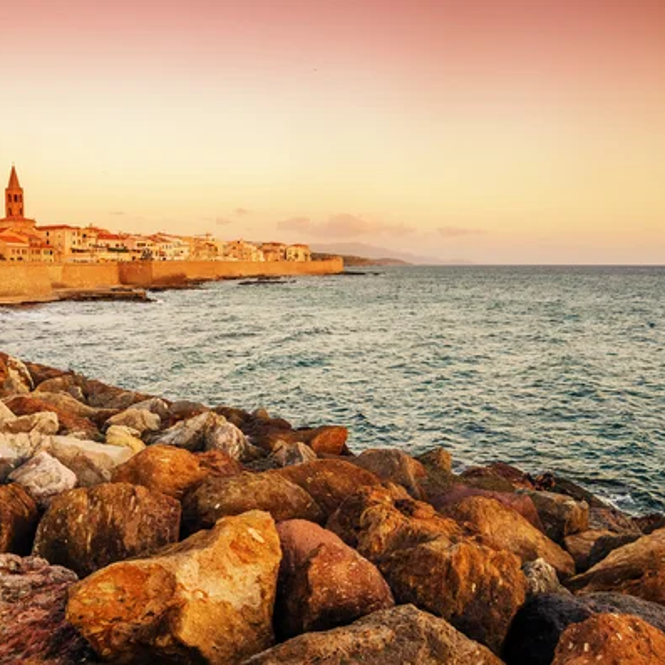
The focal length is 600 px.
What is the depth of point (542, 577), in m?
4.457
